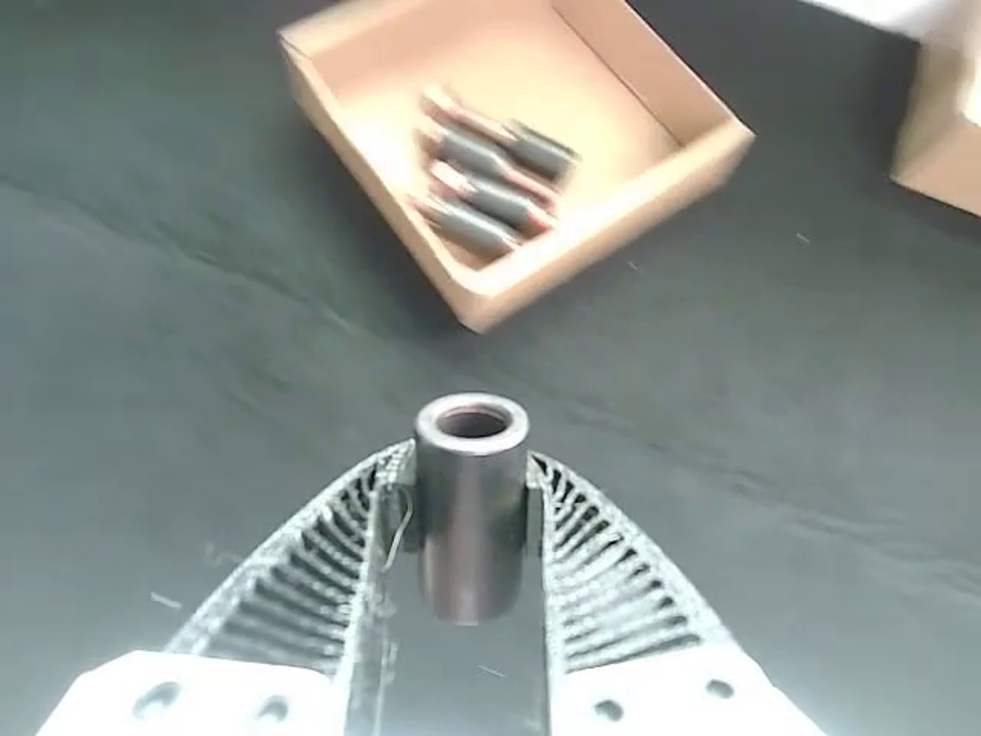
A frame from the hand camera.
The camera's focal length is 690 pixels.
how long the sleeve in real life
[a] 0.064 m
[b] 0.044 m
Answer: [b] 0.044 m
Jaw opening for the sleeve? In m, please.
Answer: 0.020 m.
